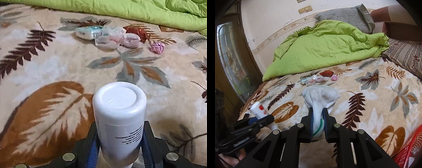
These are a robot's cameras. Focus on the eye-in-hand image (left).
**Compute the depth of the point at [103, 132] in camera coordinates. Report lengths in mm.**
That's 89 millimetres.

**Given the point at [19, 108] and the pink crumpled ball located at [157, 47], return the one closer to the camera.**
The point at [19, 108], by the look of it.

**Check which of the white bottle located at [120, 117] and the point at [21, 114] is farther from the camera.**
The point at [21, 114], by depth.

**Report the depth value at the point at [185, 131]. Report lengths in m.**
It's roughly 0.203 metres from the lens.

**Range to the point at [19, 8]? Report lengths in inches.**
Close to 16.6 inches.

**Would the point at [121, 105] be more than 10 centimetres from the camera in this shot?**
No

